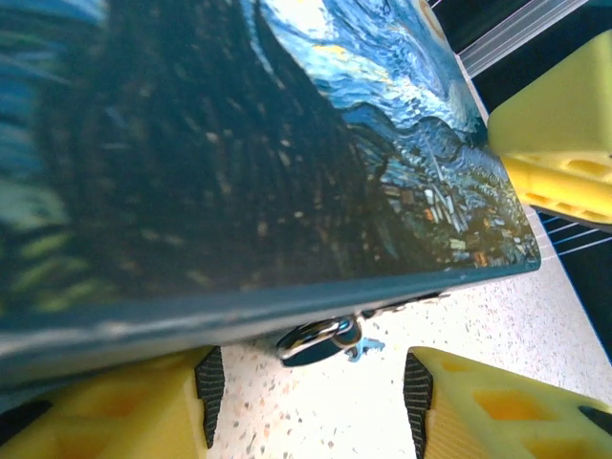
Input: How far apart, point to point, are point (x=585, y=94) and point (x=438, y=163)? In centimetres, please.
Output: 4.9 centimetres
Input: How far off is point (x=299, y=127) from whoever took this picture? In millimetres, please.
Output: 60 millimetres
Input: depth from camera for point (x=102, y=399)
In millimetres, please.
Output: 68 millimetres
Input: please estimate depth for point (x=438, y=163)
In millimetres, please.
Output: 94 millimetres
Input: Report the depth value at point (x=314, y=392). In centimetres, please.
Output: 13.3 centimetres
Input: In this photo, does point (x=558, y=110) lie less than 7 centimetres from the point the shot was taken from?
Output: no
